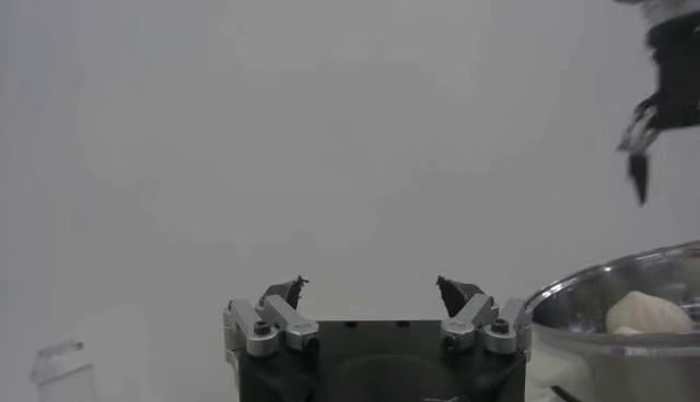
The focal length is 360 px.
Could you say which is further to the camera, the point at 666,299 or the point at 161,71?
the point at 161,71

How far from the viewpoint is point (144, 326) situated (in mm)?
624

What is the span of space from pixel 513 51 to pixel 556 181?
0.860 feet

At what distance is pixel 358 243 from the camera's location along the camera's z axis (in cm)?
65.0

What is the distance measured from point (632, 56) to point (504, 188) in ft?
1.221

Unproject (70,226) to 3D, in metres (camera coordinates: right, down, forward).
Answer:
(-0.482, 0.041, 0.610)

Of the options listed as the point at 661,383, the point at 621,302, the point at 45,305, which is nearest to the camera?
the point at 661,383

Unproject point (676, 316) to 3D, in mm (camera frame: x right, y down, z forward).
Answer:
(349, 122, 383)

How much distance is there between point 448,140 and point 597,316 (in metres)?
0.363

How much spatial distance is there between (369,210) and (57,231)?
1.762 feet

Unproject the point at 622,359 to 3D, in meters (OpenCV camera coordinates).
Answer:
(0.207, 0.120, 0.272)

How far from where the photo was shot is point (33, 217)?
60.3cm

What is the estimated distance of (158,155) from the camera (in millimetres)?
627

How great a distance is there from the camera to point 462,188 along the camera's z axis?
0.664m

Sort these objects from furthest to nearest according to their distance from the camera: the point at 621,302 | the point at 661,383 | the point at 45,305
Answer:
the point at 45,305 → the point at 621,302 → the point at 661,383

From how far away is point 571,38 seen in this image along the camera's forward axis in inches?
27.40

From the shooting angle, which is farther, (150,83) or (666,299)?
(150,83)

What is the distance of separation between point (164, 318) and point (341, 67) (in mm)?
550

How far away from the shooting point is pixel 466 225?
2.161 ft

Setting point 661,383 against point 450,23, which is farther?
point 450,23

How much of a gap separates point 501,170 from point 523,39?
263mm

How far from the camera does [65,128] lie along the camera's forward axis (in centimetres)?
61.3

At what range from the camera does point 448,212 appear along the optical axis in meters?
0.660
